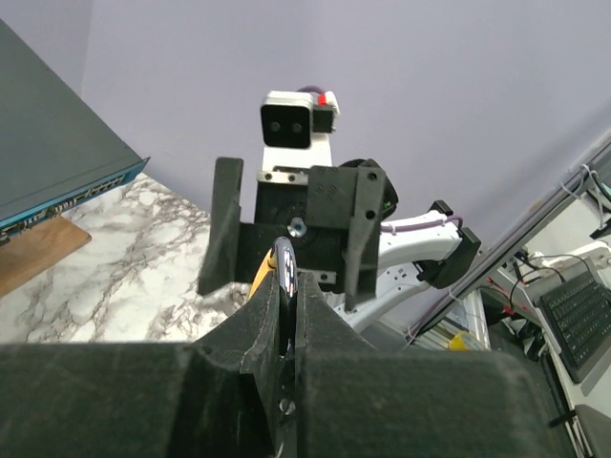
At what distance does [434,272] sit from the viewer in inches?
23.50

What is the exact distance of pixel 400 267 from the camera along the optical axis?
623 millimetres

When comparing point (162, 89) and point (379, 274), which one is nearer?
point (379, 274)

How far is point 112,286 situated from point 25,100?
34.8cm

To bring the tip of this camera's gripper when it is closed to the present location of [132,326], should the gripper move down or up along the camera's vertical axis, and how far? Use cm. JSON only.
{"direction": "down", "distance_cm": 14.8}

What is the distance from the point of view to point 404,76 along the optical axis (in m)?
0.714

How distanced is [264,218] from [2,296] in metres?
0.548

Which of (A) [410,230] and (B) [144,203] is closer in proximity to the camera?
(A) [410,230]

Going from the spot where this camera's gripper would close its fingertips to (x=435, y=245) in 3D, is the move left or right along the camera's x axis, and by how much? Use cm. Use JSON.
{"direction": "right", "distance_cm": 18.6}

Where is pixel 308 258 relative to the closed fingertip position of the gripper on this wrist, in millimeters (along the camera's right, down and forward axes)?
(7, 2, 164)

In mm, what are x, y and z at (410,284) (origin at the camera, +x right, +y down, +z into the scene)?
(170, 85, 618)

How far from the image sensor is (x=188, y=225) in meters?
0.916

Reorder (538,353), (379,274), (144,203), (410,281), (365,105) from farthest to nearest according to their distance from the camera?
(538,353) → (144,203) → (365,105) → (379,274) → (410,281)

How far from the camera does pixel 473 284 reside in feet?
2.812

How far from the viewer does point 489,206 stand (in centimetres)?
79.1

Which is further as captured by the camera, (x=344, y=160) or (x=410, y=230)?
(x=344, y=160)

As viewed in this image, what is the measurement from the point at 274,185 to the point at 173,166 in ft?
2.446

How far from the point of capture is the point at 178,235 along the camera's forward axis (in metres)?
0.875

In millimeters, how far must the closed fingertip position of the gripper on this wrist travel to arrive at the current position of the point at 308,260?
164

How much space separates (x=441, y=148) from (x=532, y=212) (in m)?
0.224

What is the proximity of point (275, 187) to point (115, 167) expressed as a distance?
33.4 centimetres

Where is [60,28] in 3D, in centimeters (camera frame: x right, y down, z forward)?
(-51.8, -43.1, 77.5)

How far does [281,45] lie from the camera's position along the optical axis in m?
0.750

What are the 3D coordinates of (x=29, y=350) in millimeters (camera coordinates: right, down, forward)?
(-26, 11, 34)

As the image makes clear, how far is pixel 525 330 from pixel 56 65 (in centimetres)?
322.5

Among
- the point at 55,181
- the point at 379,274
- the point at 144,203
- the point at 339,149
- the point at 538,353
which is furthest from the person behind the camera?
the point at 538,353

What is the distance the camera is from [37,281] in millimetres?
645
